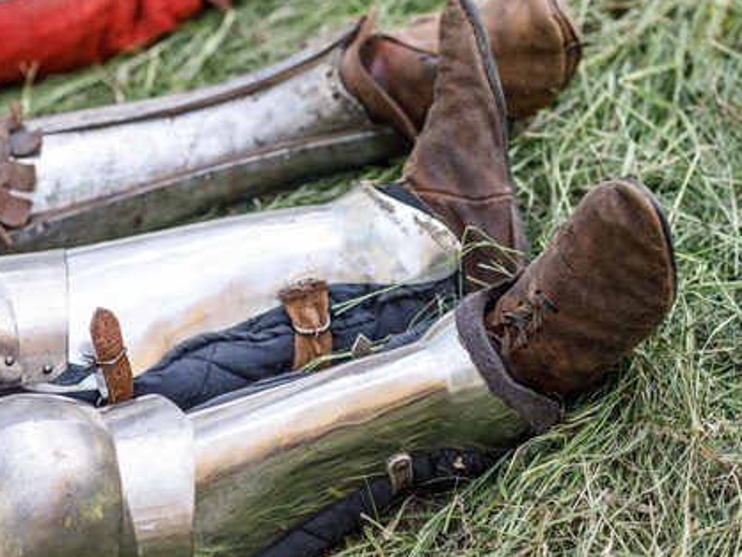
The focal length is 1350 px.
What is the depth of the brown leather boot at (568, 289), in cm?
205.1
